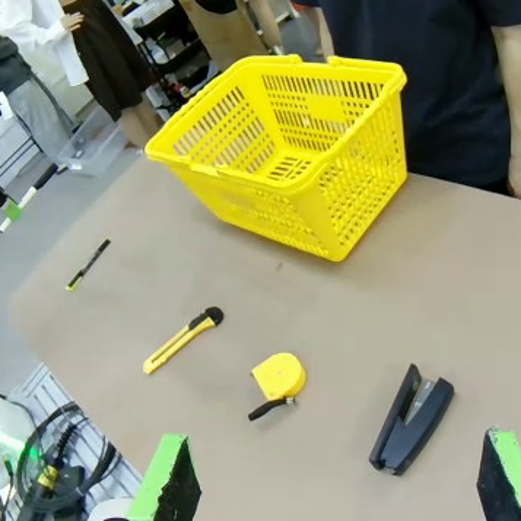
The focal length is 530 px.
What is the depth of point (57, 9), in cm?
186.8
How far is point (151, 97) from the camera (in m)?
3.045
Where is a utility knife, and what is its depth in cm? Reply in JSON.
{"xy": [183, 340], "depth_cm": 74.9}
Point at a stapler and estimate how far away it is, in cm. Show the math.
Position in the image: (412, 419)
Opposite edges: (389, 413), (431, 434)
Size in pixels = sqrt((431 - 389)^2 + (434 - 413)^2) = 47 px
Real size ≈ 5.0 cm
Depth = focal length * real size / size in pixels = 530 * 5.0 / 47 = 56.4 cm
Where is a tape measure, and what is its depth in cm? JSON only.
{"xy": [278, 377], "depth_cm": 63.8}
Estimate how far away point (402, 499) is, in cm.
51.6
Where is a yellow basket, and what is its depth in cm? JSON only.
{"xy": [288, 137], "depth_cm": 93.1}
